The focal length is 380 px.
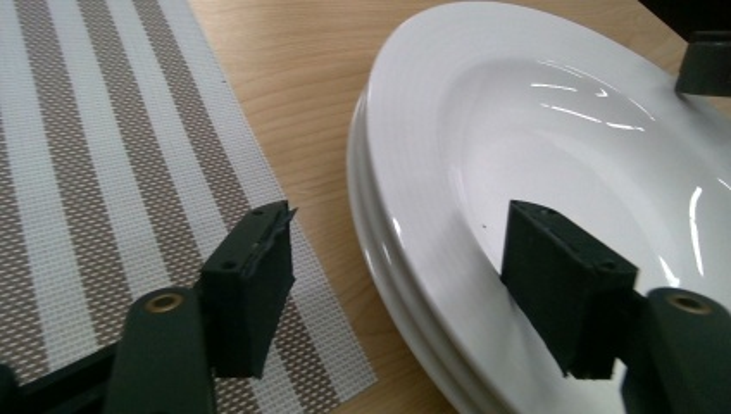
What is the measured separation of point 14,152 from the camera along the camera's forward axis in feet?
0.419

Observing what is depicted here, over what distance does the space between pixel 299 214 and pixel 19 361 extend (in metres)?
0.091

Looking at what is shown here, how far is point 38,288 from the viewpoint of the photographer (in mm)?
109

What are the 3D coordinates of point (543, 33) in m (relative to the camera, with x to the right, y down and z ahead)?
(0.088, -0.086, 0.184)

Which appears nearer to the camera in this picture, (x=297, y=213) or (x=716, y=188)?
(x=297, y=213)

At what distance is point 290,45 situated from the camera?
202mm

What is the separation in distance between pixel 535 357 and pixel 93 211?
0.141 metres

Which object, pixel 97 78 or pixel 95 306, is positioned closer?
pixel 95 306

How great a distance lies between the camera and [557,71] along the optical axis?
0.183 meters

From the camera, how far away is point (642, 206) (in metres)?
0.181

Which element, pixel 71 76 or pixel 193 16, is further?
pixel 193 16

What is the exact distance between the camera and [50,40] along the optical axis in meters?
0.156

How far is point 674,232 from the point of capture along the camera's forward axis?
176 millimetres

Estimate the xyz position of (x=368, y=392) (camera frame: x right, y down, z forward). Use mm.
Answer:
(1, 61, 123)

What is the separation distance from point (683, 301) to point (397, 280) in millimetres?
59

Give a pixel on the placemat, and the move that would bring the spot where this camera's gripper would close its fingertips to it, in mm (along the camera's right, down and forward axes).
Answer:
[104, 156], offset (-106, -26, 23)

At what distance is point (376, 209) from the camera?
0.352 feet

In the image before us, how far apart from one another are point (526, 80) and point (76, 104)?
193mm
